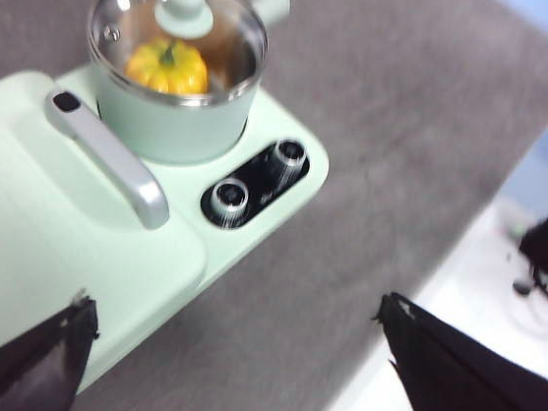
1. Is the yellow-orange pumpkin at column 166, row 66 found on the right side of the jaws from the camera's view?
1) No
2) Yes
1) No
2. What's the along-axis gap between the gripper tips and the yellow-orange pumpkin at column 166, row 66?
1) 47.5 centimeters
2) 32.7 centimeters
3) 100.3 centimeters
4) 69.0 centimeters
2) 32.7 centimeters
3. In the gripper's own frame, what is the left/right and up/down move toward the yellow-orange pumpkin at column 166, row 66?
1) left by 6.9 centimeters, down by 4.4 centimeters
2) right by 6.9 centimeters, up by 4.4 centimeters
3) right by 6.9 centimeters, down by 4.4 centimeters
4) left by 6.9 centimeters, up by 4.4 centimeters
4) left by 6.9 centimeters, up by 4.4 centimeters
